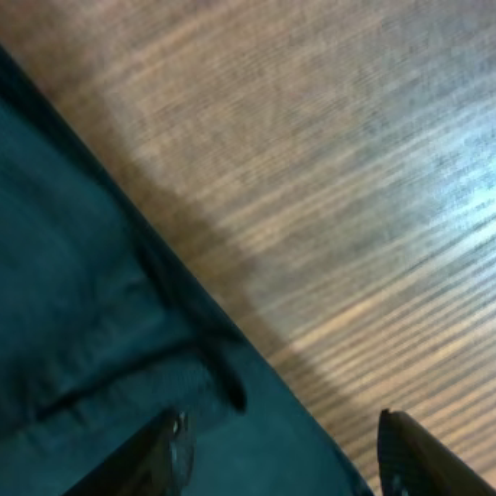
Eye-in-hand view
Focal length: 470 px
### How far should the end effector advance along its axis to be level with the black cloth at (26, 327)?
3.5 centimetres

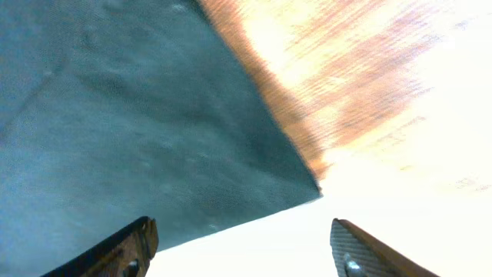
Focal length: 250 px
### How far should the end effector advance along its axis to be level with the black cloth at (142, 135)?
5.2 centimetres

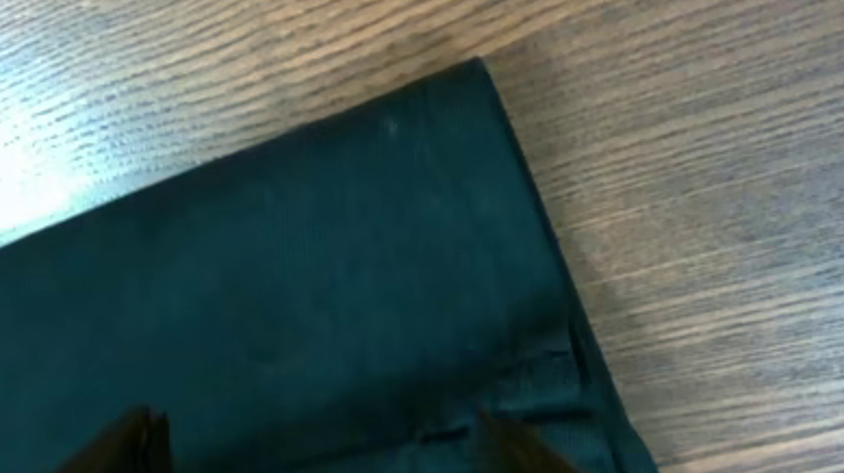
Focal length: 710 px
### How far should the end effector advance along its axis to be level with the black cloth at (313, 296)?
9.6 centimetres

